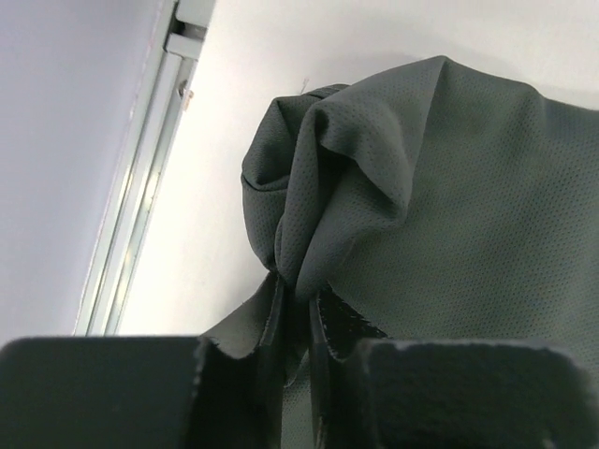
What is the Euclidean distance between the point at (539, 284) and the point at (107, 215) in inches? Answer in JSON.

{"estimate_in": 10}

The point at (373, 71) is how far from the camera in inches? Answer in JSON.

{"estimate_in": 7}

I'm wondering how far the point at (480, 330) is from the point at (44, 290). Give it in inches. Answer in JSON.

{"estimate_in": 10}

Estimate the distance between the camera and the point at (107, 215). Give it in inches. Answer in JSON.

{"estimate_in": 10}

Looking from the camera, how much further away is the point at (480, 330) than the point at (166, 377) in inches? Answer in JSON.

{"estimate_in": 4}

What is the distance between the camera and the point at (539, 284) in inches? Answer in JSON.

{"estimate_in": 5}

